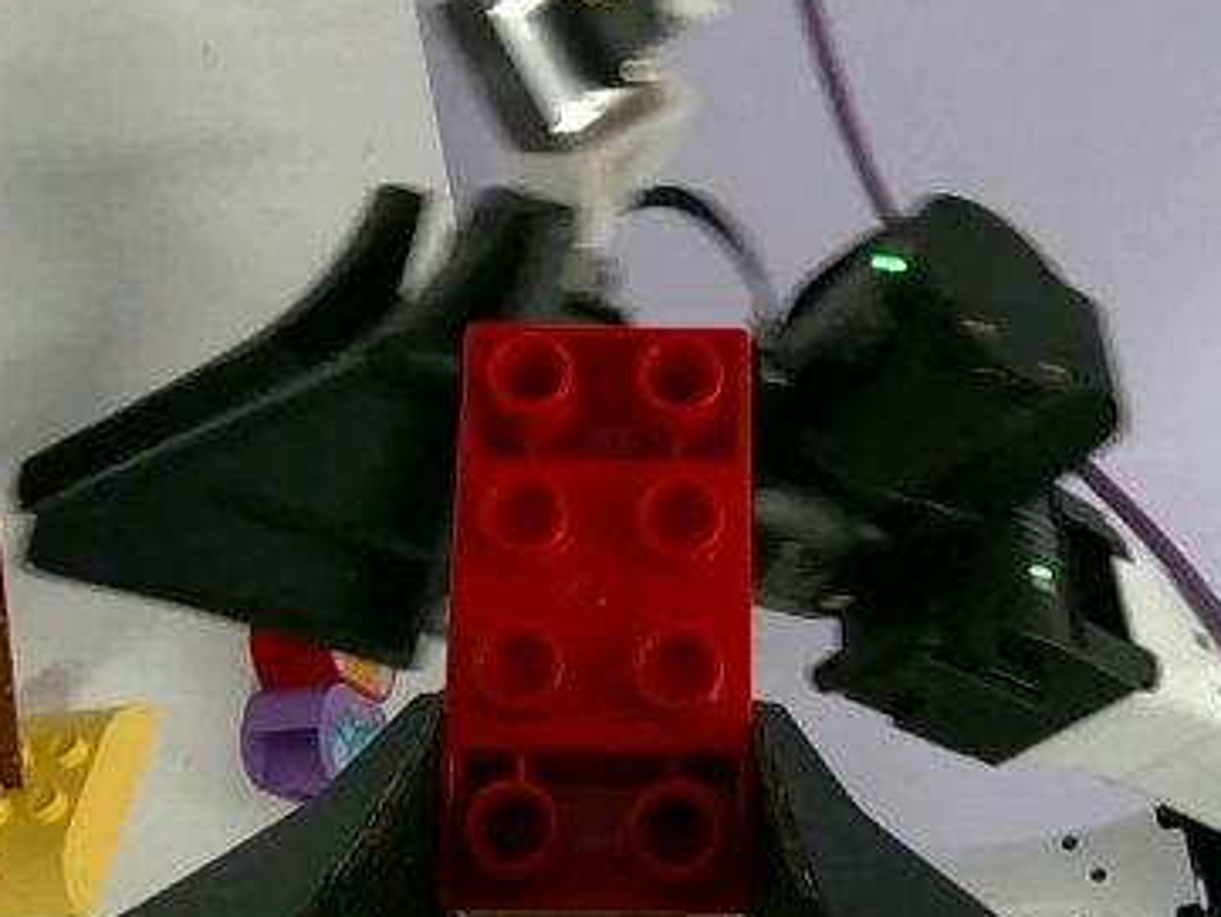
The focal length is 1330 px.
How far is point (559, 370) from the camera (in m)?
0.138
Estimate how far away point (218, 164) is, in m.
0.500
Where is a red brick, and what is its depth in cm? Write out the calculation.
Pixel: (603, 607)
Edges: (449, 619), (753, 625)
Apparent size = √((753 − 449)² + (625 − 619)²) = 304 px
True size ≈ 3.1 cm
Distance = focal length × true size ÷ apparent size = 1330 × 3.1 ÷ 304 = 13.6 cm
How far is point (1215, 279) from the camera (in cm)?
74.9
